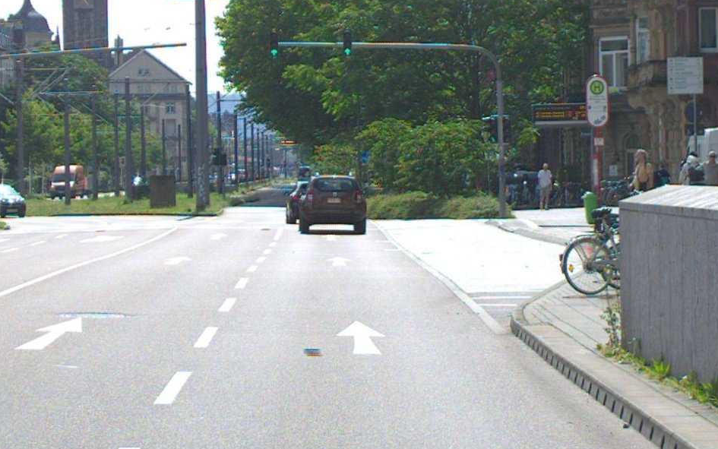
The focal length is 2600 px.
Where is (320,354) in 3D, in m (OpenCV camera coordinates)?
(-0.35, 1.14, 23.04)

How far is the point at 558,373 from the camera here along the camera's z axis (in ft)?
69.6

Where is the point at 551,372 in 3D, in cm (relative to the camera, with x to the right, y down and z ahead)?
(155, 119, 2097)

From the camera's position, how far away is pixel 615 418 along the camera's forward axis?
1722 centimetres

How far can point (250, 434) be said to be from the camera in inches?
625

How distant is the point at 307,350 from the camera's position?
23.6m

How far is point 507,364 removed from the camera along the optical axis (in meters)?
22.1

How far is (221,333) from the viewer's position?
25.7m

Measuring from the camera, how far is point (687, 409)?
1646 cm

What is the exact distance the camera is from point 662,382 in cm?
1858

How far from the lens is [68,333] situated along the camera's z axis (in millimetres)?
24991
